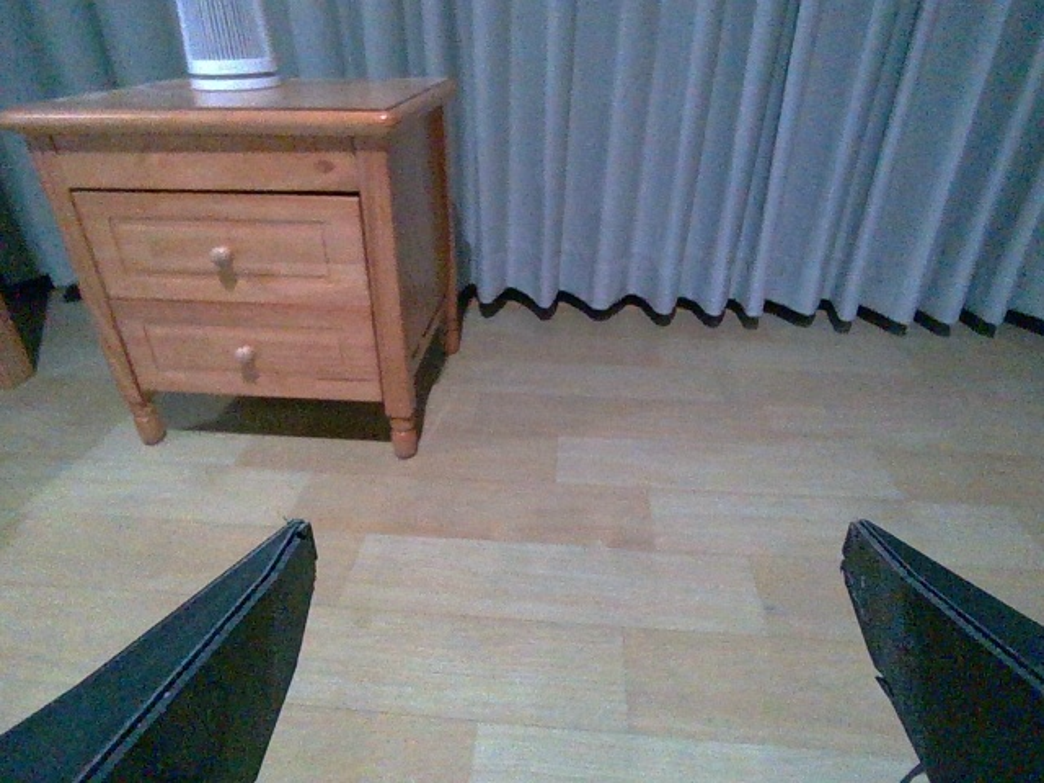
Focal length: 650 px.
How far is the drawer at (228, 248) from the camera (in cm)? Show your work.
Physical span ~ 35.5 cm
Opposite edges: (90, 244), (363, 252)
Apparent span = sqrt((363 - 90)**2 + (252 - 244)**2) = 273 px
Distance = focal length * physical span / apparent span = 650 * 35.5 / 273 = 84.5 cm
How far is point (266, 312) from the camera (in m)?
0.855
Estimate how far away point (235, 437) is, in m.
1.054
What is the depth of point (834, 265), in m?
1.192
